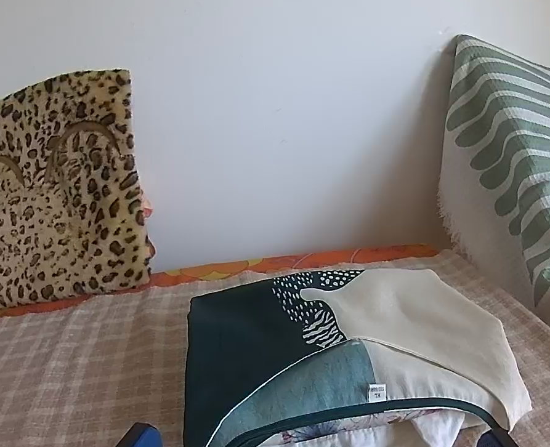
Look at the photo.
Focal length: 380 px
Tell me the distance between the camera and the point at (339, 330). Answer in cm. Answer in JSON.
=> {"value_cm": 28.9}
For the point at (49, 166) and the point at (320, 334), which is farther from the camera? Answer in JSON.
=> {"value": "point at (49, 166)"}
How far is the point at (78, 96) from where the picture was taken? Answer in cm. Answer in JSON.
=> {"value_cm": 51.0}
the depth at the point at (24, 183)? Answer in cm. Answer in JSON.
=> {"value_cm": 53.0}
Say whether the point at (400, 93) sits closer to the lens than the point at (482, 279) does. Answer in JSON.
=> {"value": false}
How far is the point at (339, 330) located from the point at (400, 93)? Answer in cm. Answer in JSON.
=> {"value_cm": 52.1}
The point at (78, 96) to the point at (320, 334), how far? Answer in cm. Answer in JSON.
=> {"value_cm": 50.1}
